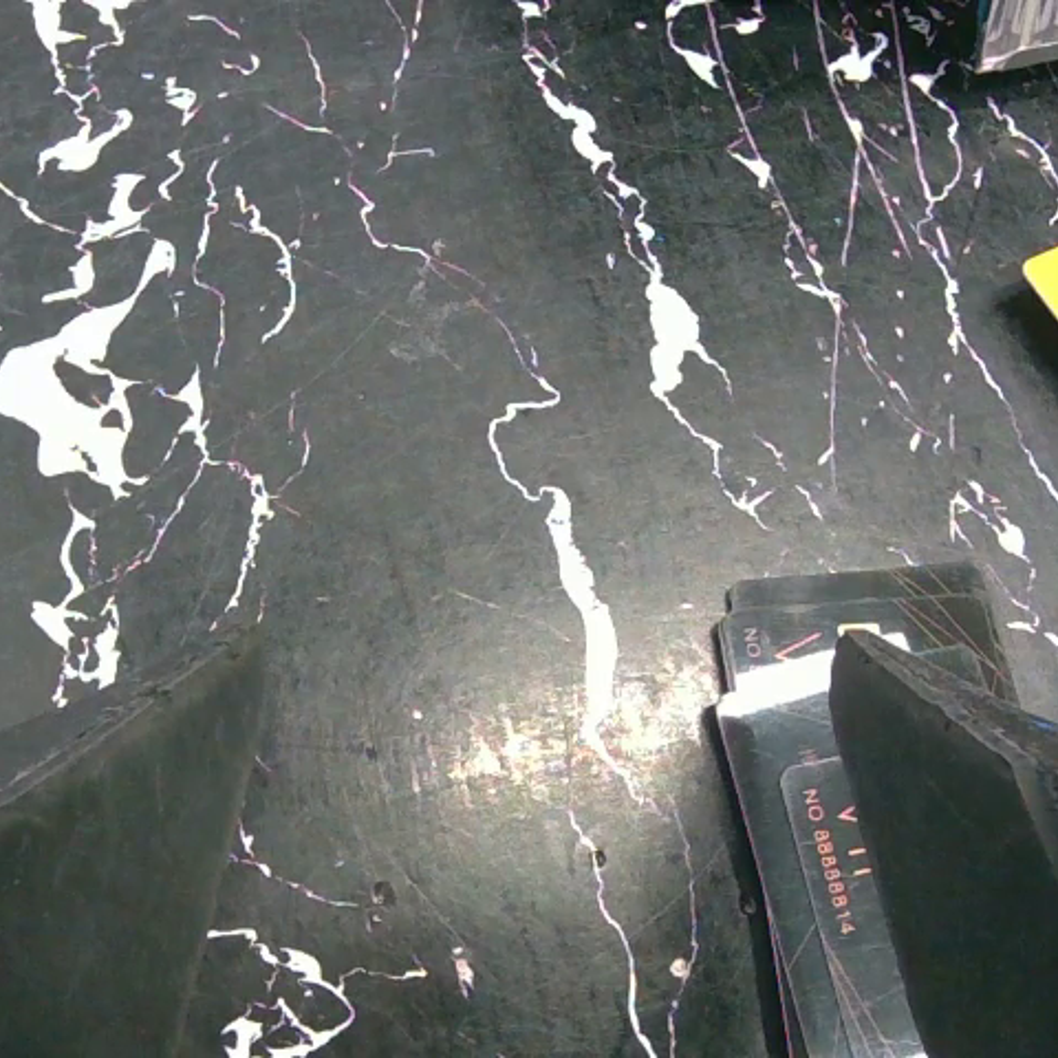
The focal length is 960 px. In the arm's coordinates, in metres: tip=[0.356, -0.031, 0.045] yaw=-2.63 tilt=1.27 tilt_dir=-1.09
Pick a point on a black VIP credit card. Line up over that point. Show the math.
Black VIP credit card: at (834, 858)
Going straight down, the gripper lands at: (527, 696)
Offset right in the picture ≈ 0.055 m
Offset up in the picture ≈ -0.029 m
Picture right, in the arm's axes = (cos(yaw), sin(yaw)) = (cos(-2.63), sin(-2.63)) = (-0.872, -0.490)
Picture up, in the arm's axes = (-sin(yaw), cos(yaw)) = (0.490, -0.872)
Move = offset right × picture right + offset up × picture up = 0.055 × (-0.872, -0.490) + (-0.029) × (0.490, -0.872) = (-0.062, -0.002) m
Target = tip + move = (0.356, -0.031) + (-0.062, -0.002) = (0.294, -0.033) m
Distance to move = √((-0.062)² + (-0.002)²) = 0.062 m
Lined up already (within 0.02 m)? 0.062 ≥ 0.02, so no
